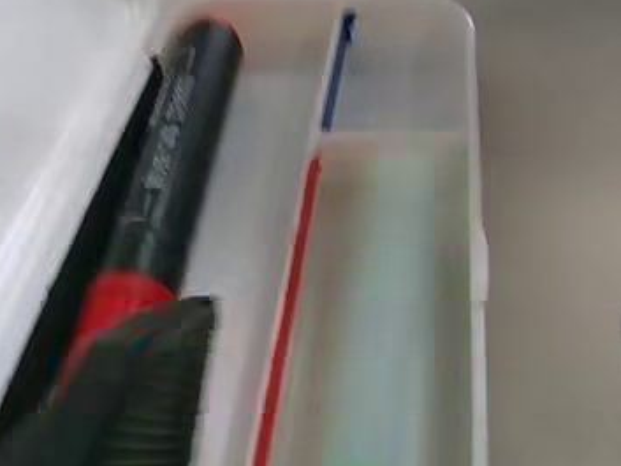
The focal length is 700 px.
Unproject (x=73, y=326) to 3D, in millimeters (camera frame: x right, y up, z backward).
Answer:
(-48, -19, -145)

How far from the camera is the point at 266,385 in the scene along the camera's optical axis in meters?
0.14

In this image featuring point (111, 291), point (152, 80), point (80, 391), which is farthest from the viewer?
point (152, 80)

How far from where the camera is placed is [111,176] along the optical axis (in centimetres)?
17.0

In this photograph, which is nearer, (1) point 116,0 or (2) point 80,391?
(2) point 80,391

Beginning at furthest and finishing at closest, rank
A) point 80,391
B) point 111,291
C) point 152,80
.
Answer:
point 152,80 > point 111,291 > point 80,391

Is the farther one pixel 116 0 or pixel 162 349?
pixel 116 0

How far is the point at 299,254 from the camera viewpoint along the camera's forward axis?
0.534 ft

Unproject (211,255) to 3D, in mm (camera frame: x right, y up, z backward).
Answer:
(-23, -6, -171)

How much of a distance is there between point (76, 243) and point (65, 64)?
5.4cm

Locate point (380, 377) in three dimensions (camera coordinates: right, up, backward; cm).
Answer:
(1.4, -3.0, -14.1)

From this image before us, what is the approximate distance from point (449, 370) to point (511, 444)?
0.02 meters

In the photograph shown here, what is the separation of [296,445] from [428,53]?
5.03 inches

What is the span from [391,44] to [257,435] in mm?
132

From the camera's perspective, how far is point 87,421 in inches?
2.63

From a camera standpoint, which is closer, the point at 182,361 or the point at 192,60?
the point at 182,361

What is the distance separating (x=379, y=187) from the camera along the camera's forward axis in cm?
17.7

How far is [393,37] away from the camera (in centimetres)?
21.6

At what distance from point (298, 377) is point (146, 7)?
0.13m

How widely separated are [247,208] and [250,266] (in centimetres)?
1.9

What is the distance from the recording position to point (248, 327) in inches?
6.12

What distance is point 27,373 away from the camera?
0.14 m

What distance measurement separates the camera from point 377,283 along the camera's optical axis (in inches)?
6.19
